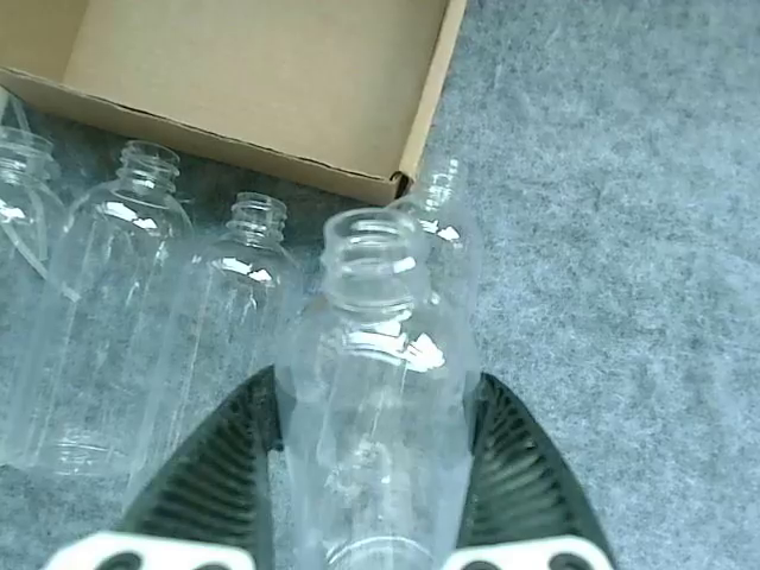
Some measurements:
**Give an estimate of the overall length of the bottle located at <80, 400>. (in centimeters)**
I'd say 12.2 centimeters.

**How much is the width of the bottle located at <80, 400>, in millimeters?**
Best guess: 46 millimeters.

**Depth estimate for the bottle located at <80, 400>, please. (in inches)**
About 7.7 inches.

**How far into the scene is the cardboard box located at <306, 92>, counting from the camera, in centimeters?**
I'd estimate 21.4 centimeters.

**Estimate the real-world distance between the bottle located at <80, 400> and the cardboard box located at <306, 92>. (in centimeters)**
About 14.5 centimeters apart.

